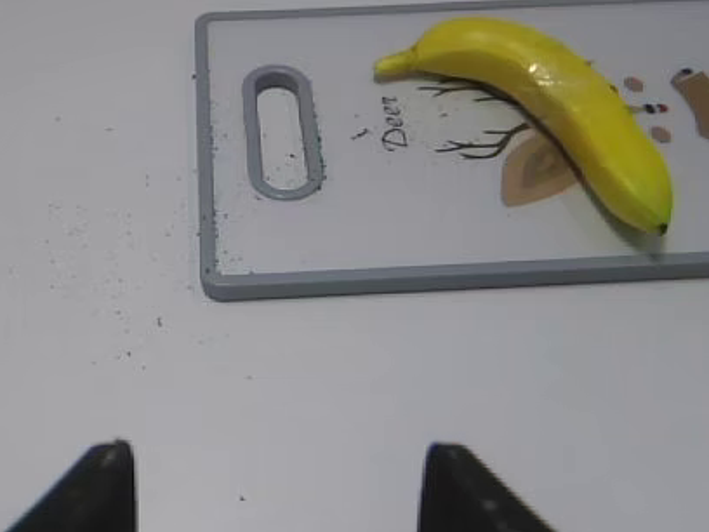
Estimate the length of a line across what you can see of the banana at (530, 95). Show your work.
Real size ≈ 15.9 cm
Edge pixels: (424, 33), (669, 177)
Size in the image = √((669 − 424)² + (177 − 33)²) = 284 px
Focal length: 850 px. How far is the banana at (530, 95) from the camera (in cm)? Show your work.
Distance from the camera = focal length × real size ÷ size in the image = 850 × 15.9 ÷ 284 = 47.6 cm
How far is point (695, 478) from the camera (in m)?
0.348
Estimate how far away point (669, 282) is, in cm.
41.3
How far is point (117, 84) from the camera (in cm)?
51.7
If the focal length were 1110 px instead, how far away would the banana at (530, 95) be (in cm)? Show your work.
Distance from the camera = focal length × real size ÷ size in the image = 1110 × 15.9 ÷ 284 = 62.1 cm
